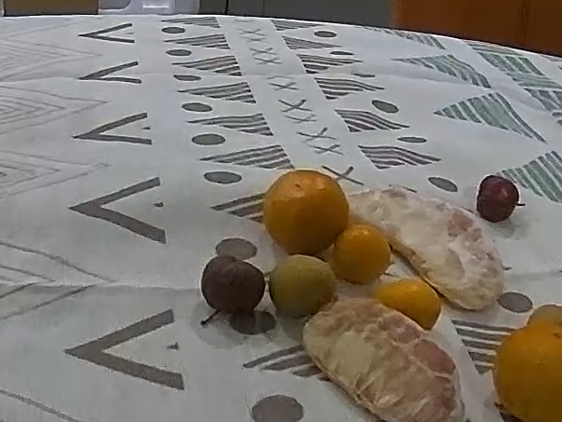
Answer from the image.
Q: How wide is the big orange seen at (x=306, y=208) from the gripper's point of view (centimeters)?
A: I'd estimate 3.8 centimetres.
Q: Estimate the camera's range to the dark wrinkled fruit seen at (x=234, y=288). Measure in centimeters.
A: Depth: 27.4 centimetres.
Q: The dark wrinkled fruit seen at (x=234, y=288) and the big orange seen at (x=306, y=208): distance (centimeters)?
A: Approximately 5.5 centimetres.
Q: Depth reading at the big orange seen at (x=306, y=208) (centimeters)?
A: Its depth is about 30.2 centimetres.
